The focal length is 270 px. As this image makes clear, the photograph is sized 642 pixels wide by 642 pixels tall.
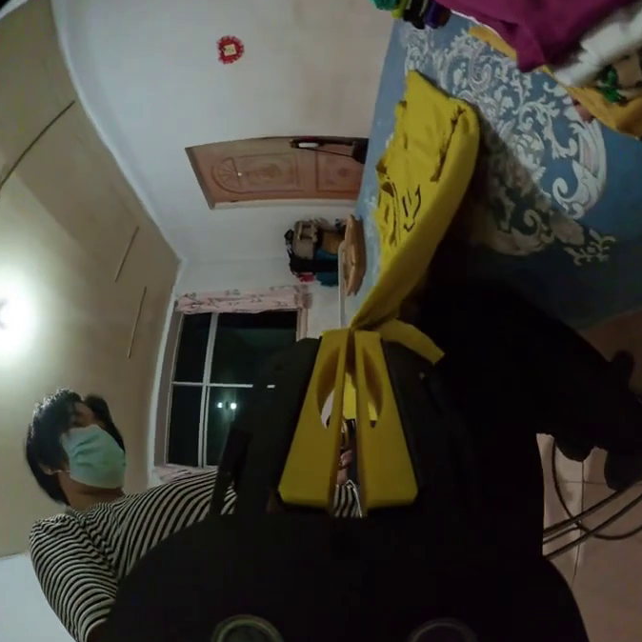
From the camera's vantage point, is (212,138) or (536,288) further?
(212,138)

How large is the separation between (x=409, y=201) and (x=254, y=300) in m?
4.410

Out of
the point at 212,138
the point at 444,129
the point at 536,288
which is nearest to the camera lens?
the point at 536,288

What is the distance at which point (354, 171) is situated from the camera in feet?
11.783

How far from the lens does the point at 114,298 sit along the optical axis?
344.9 cm

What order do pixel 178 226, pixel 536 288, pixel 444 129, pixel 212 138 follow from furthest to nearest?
1. pixel 178 226
2. pixel 212 138
3. pixel 444 129
4. pixel 536 288

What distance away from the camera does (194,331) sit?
514.0cm

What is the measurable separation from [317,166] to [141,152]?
255.2cm

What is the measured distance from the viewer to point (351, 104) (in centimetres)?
254.1

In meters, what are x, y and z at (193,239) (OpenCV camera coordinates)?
(-2.453, -1.578, 4.769)

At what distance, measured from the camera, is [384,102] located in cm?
97.3

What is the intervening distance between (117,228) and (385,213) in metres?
4.209

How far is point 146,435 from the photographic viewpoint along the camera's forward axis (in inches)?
155.62

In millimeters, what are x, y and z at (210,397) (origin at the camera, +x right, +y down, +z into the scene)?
(-2077, 1383, 4657)

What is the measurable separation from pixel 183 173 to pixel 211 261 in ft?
7.245

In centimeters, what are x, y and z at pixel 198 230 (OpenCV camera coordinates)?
(-226.2, -168.2, 455.6)

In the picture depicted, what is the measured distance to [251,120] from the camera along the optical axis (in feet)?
8.947

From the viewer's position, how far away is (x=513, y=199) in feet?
0.987

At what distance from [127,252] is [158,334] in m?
1.654

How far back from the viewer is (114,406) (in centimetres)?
332.9

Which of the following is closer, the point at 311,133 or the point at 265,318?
the point at 311,133

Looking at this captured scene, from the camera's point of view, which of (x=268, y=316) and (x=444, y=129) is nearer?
(x=444, y=129)

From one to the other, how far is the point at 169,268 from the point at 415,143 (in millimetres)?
5422
